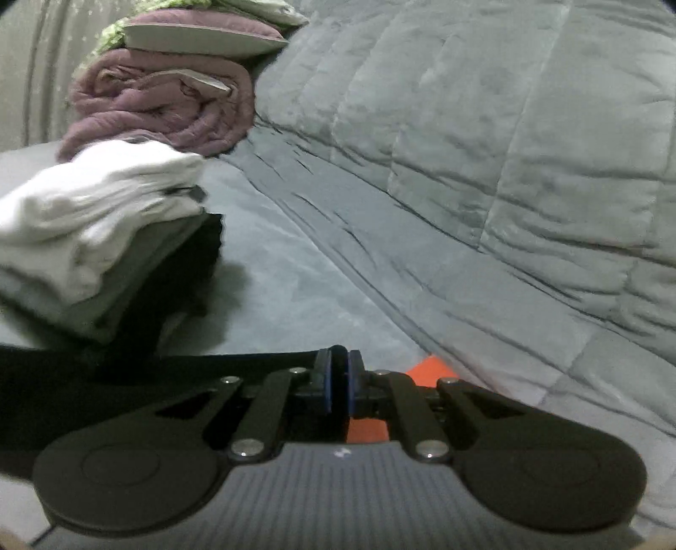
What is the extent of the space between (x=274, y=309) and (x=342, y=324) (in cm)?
5.6

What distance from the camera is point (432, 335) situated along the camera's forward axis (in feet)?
0.771

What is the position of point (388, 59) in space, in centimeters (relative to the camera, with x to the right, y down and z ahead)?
(6.3, -29.7, 34.4)

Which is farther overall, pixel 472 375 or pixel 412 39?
pixel 412 39

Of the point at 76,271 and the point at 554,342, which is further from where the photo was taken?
the point at 554,342

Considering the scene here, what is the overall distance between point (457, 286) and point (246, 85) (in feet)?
2.246

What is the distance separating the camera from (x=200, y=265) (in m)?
0.223

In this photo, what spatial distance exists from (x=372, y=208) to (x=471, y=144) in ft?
0.437

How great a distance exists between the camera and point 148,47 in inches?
17.84

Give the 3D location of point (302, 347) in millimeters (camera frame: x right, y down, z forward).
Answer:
(-29, 49, 224)

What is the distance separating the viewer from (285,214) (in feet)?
1.287

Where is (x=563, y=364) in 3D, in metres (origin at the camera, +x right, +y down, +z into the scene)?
(0.152, 0.058, 0.171)

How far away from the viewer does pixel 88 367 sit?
127 millimetres

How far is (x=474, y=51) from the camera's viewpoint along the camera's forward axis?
249mm

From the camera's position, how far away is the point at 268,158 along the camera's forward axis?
0.548 metres

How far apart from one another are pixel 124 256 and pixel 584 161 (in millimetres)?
323

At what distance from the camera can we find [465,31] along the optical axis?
257 millimetres

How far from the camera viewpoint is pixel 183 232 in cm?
20.7

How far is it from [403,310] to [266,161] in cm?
42.5

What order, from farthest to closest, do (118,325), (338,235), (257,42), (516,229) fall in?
1. (257,42)
2. (338,235)
3. (516,229)
4. (118,325)

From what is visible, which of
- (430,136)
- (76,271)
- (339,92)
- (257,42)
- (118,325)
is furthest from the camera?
(257,42)

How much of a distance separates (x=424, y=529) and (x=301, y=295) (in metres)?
0.243

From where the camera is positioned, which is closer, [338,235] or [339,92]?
[338,235]
